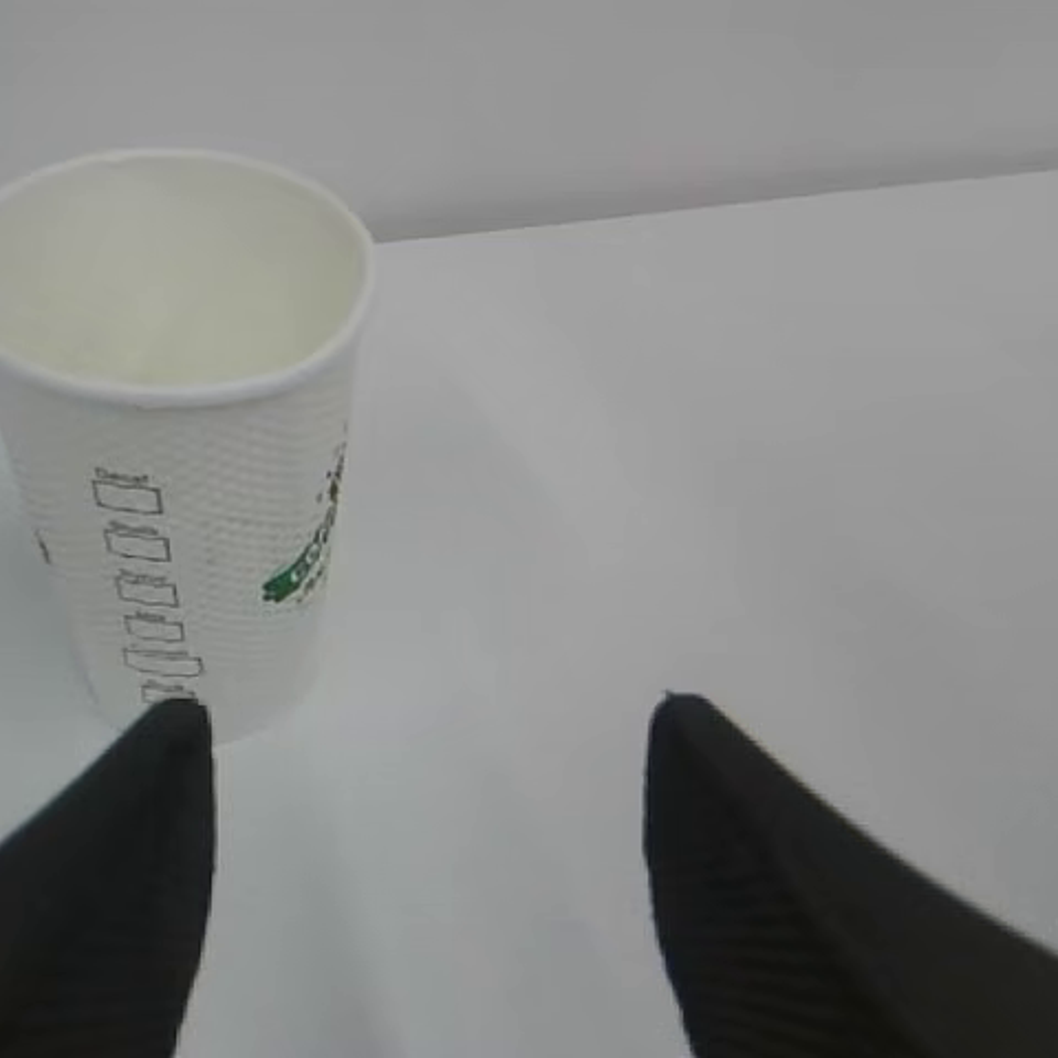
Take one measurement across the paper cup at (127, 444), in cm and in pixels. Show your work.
Physical size ≈ 12.3 cm
Edges: (92, 683), (172, 149)
Size in pixels = √((172 − 92)² + (683 − 149)²) = 540 px
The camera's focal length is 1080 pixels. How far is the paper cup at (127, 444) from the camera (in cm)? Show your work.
Distance from the camera = focal length × physical size / size in pixels = 1080 × 12.3 / 540 = 24.6 cm
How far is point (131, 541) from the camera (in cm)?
20.5
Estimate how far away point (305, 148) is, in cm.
44.4
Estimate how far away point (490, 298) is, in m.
0.430
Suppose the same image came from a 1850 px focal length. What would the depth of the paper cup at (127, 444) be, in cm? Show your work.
Distance from the camera = focal length × physical size / size in pixels = 1850 × 12.3 / 540 = 42.1 cm
